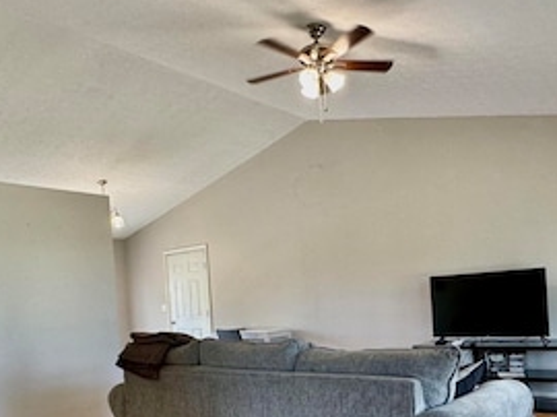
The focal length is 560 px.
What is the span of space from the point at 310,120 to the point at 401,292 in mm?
2231

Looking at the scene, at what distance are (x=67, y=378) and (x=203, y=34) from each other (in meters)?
2.87

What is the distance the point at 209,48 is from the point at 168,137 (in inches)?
82.6

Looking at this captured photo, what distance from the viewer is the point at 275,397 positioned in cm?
261

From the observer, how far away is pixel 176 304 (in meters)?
8.05

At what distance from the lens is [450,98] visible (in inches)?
181

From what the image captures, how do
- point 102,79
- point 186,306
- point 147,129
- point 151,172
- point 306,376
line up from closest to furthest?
point 306,376, point 102,79, point 147,129, point 151,172, point 186,306

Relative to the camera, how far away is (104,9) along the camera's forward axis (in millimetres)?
3251

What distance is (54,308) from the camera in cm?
449

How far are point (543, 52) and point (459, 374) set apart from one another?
1898mm

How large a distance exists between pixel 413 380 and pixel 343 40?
1800 millimetres

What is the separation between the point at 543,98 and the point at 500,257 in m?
1.80

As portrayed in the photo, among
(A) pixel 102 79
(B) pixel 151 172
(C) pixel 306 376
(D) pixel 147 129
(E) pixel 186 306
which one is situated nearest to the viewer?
(C) pixel 306 376

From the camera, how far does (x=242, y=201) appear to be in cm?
744

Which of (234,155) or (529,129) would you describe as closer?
(529,129)

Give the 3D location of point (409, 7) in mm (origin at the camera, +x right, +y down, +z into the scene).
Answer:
(620, -921, 2899)

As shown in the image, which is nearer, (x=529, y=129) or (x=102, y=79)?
(x=102, y=79)

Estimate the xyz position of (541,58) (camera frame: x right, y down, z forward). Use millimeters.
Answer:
(1514, -822, 3468)

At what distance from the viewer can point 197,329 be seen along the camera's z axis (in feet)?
25.5

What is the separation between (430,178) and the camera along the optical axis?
611 cm

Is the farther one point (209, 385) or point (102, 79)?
point (102, 79)

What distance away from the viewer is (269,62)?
4058mm

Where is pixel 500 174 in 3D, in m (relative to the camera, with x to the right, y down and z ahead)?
(2.18, -0.28, 5.71)
